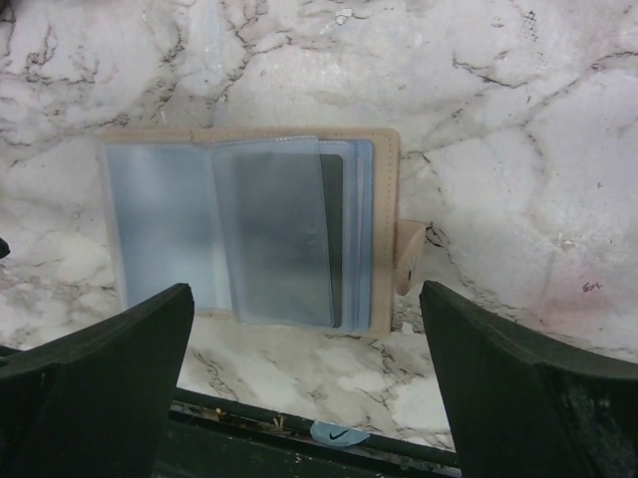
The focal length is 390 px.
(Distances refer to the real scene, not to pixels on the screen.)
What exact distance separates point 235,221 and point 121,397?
11.1cm

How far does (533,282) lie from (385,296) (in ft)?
0.220

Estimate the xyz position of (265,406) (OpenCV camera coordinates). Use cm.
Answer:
(-3.5, 10.3, 24.3)

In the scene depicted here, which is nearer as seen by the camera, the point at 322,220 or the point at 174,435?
the point at 322,220

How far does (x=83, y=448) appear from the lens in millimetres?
79

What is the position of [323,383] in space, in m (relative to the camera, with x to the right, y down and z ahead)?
(0.001, 0.082, 0.225)

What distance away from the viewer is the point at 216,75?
0.611 feet

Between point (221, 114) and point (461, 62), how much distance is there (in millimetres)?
111

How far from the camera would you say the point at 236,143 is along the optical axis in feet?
0.600

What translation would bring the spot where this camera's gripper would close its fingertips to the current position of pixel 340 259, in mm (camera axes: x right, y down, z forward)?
(15, -11, 35)

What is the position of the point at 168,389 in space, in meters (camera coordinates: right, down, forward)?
(-0.048, 0.047, 0.123)

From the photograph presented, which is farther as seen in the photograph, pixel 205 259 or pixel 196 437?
pixel 196 437

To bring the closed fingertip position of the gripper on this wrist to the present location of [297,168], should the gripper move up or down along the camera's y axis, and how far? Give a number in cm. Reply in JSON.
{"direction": "up", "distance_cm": 5.2}

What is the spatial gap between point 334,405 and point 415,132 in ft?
0.519

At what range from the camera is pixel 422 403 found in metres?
0.210

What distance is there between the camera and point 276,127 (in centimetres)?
18.6

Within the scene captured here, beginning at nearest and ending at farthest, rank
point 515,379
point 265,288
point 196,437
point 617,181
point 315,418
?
1. point 515,379
2. point 617,181
3. point 265,288
4. point 315,418
5. point 196,437

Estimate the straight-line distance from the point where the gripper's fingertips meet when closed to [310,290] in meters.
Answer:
0.045

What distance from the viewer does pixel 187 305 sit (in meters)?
0.142

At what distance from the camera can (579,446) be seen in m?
0.061

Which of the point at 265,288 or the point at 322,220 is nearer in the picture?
the point at 322,220

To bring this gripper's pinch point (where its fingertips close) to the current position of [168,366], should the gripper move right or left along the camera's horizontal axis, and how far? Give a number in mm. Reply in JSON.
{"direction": "left", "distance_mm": 42}

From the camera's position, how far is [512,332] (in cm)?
9.2

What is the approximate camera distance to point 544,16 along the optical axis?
144 mm

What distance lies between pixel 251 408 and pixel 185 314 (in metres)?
0.153

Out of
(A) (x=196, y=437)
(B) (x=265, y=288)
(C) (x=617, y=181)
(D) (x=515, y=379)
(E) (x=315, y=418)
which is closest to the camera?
(D) (x=515, y=379)

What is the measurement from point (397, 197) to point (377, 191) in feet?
0.033
